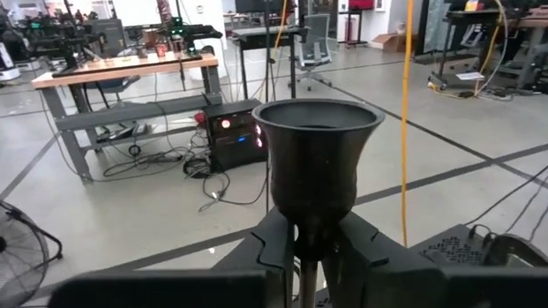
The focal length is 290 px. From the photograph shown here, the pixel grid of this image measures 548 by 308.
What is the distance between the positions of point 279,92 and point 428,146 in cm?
177.8

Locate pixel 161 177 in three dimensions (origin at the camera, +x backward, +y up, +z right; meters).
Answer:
(-2.253, -0.189, -0.891)

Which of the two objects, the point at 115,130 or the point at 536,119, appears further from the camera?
the point at 536,119

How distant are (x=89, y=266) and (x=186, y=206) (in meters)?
0.621

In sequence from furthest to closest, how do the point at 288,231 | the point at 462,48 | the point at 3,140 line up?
the point at 462,48
the point at 3,140
the point at 288,231

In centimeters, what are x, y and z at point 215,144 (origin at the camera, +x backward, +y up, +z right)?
(-222.0, 7.5, -45.1)

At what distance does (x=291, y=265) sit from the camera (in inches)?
2.87

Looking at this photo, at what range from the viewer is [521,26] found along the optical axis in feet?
11.089

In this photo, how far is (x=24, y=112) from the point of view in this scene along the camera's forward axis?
12.391 feet

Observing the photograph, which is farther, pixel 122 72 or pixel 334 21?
pixel 334 21

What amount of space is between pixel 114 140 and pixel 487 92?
4.212 metres

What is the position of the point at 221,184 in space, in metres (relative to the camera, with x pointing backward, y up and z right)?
(-2.133, -0.224, -0.394)

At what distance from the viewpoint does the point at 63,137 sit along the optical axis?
209.3cm

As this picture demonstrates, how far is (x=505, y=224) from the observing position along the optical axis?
156.8 centimetres

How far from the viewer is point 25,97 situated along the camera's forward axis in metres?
4.368

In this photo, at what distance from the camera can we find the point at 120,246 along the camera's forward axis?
1611 millimetres

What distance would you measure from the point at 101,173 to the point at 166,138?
63.8cm

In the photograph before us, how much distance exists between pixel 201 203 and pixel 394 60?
4.768m

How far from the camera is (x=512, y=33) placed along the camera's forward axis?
357.2cm

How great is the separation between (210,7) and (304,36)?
222.1 centimetres

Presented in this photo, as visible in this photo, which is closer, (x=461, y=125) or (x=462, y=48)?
(x=461, y=125)

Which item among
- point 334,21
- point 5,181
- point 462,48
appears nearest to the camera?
point 5,181

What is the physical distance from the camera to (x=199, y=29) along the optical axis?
245.0 centimetres
